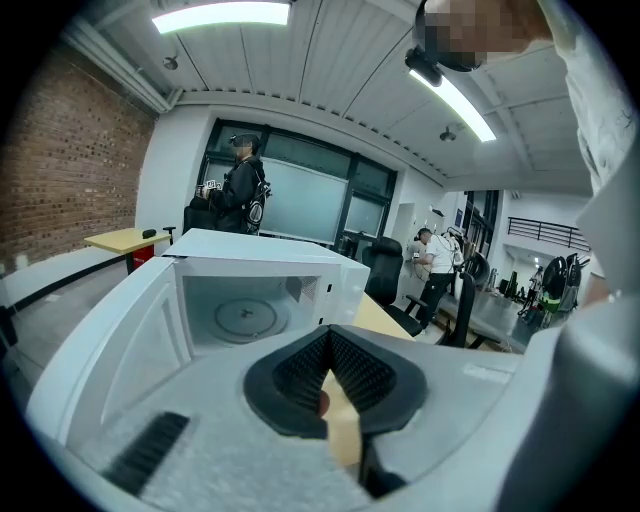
Of the spot at pixel column 452, row 224 and the spot at pixel column 302, row 207, nearest the camera position is the spot at pixel column 302, row 207.
Of the spot at pixel column 347, row 356 and the spot at pixel column 312, row 191, nearest the camera position is the spot at pixel column 347, row 356.
Of the spot at pixel column 456, row 263 and the spot at pixel column 370, row 217, nearest the camera position is the spot at pixel column 456, row 263.
Relative to the camera, the spot at pixel column 441, row 184 sits at a depth of 8.5 feet.
Measured in 3D, the distance from the spot at pixel column 452, row 224 to the spot at pixel column 302, row 207 is 11.4 feet.
The straight-line distance between the spot at pixel column 370, row 217 and the spot at pixel column 347, row 356 is 10.0 feet.
The actual distance between the spot at pixel column 441, row 184 and the spot at pixel column 456, row 263 is close to 6.9 feet.
